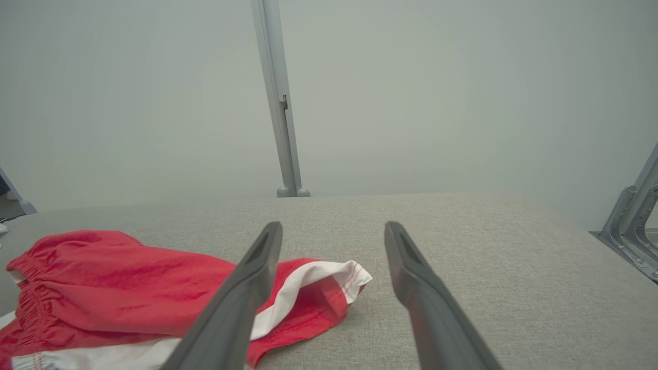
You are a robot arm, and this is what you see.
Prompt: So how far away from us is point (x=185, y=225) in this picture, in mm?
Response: Roughly 383 millimetres from the viewpoint.

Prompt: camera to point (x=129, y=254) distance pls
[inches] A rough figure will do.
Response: Its depth is about 10 inches.

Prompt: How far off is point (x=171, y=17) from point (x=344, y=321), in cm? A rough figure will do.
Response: Looks like 75 centimetres.

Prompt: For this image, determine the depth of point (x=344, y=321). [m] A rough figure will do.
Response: Its depth is about 0.22 metres.

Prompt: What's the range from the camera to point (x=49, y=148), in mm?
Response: Approximately 757 millimetres.

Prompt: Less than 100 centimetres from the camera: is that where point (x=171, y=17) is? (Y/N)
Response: Y

